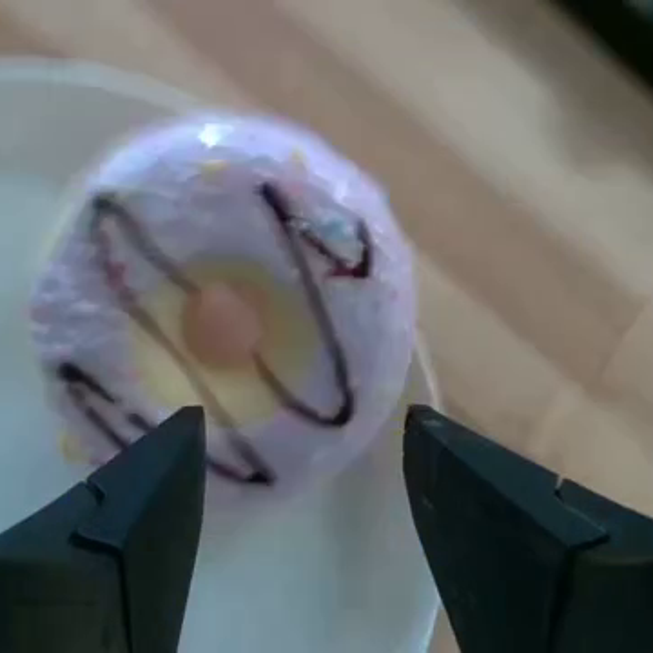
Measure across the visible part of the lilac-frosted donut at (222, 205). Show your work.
Real span: about 7.9 cm
Opposite edges: (52, 253), (411, 353)
Span in pixels = sqrt((411 - 52)^2 + (353 - 253)^2) = 373 px
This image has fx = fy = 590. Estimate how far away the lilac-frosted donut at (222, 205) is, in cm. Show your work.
Depth = focal length * real span / span in pixels = 590 * 7.9 / 373 = 12.5 cm
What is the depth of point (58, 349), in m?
0.116
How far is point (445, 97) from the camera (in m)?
0.182
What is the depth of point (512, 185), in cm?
18.0
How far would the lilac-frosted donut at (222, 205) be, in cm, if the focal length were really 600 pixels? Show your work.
Depth = focal length * real span / span in pixels = 600 * 7.9 / 373 = 12.7 cm
